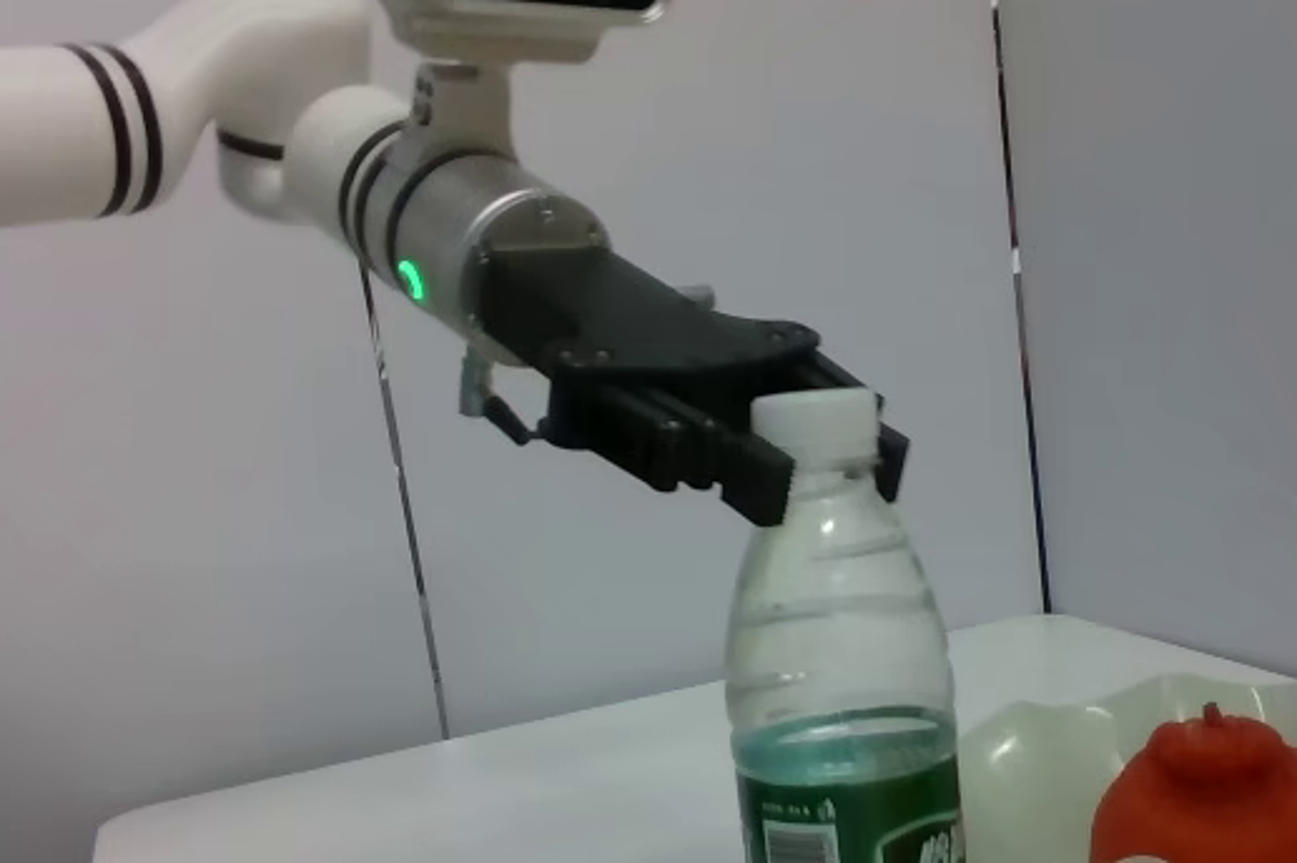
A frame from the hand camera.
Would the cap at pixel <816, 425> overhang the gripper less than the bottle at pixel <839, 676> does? yes
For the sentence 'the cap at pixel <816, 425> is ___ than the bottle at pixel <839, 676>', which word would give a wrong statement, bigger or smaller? bigger
